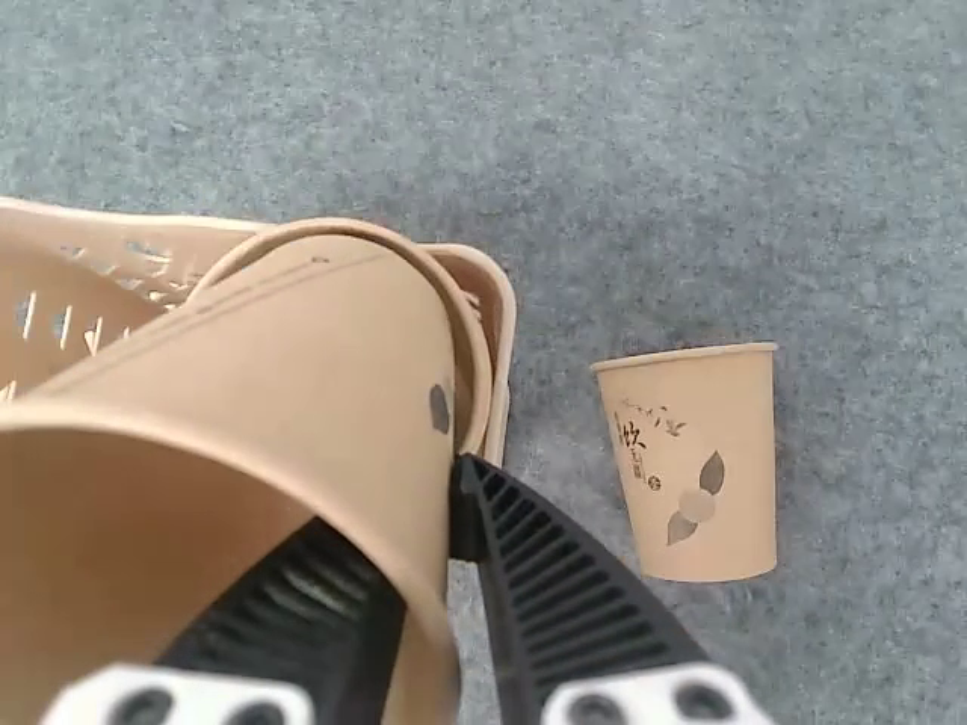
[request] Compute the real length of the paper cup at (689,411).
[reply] End to end, the paper cup at (689,411) spans about 85 millimetres.
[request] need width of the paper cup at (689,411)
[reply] The paper cup at (689,411) is roughly 58 millimetres across.
